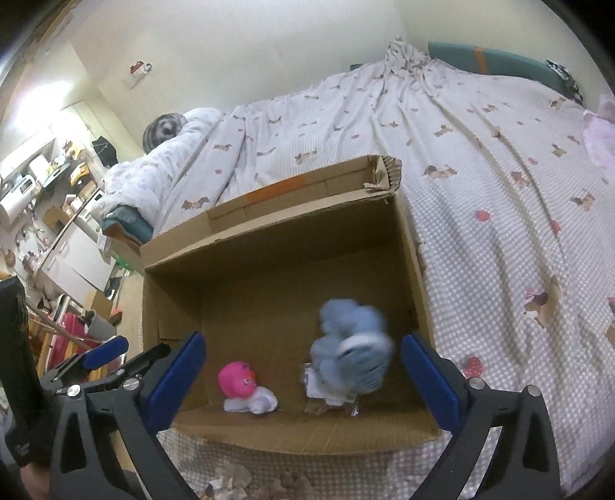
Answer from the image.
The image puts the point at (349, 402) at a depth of 20.9 cm.
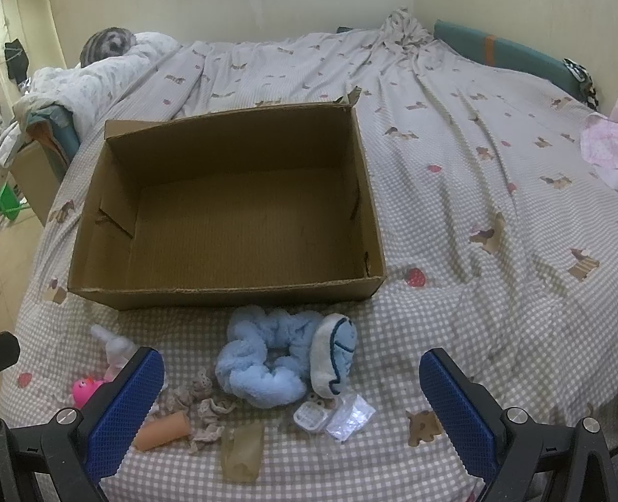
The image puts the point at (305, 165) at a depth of 37.4 cm.
